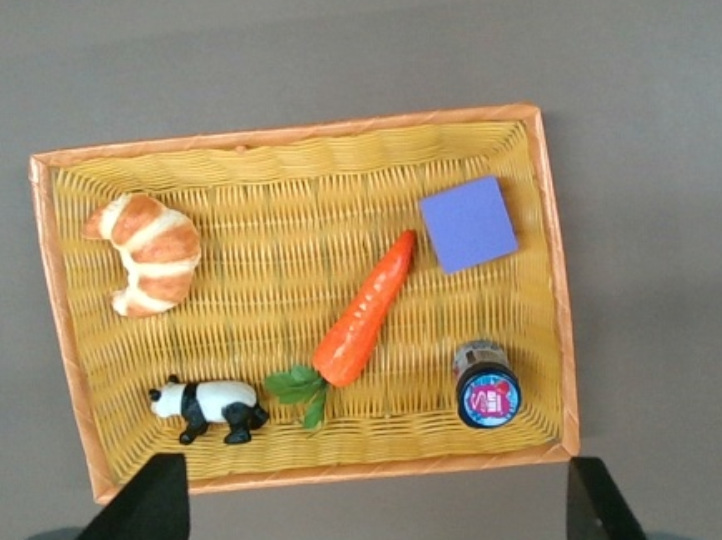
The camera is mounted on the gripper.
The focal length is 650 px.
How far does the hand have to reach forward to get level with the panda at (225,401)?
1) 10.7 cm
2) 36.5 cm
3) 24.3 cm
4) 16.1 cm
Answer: 2) 36.5 cm
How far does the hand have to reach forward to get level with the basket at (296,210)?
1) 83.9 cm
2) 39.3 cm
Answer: 2) 39.3 cm
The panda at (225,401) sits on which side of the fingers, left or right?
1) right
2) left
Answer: 2) left
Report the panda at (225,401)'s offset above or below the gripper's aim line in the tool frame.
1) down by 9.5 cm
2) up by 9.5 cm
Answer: 1) down by 9.5 cm
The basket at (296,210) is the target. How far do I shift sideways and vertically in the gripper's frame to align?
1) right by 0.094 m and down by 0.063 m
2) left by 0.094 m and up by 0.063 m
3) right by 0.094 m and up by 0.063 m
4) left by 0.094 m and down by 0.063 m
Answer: 2) left by 0.094 m and up by 0.063 m
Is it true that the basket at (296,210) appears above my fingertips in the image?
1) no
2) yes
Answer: 2) yes
